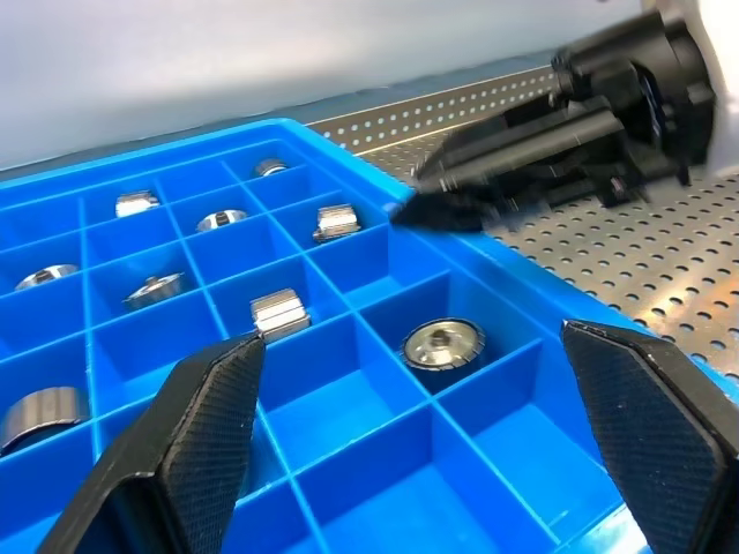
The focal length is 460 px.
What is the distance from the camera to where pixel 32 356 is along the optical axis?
0.196 meters

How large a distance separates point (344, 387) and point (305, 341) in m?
0.034

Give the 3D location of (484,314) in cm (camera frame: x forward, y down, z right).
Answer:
(20.4, 1.5, 5.1)

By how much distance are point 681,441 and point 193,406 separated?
7.2cm

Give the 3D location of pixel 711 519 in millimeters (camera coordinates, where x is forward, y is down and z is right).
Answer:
(61, 32, 46)

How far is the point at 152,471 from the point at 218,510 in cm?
1.7

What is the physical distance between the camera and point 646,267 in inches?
11.81

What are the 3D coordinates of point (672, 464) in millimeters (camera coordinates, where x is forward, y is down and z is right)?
(68, 27, 45)

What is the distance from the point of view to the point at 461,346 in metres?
0.202

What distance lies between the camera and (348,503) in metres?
0.171

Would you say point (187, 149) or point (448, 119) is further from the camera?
point (448, 119)

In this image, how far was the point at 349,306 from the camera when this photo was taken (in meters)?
0.207

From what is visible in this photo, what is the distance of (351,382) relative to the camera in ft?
0.721

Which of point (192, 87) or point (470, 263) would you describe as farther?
point (192, 87)

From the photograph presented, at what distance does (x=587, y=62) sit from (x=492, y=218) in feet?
0.207

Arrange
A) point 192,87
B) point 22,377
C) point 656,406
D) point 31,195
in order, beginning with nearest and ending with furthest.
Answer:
point 656,406
point 22,377
point 31,195
point 192,87

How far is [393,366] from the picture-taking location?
18.6cm

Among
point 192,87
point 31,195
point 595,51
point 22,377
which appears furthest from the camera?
point 192,87

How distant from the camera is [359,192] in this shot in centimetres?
27.9

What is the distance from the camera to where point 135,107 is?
51.3 cm

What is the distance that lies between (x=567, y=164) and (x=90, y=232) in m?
0.259

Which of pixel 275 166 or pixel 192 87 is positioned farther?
pixel 192 87

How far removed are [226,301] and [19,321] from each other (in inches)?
4.17
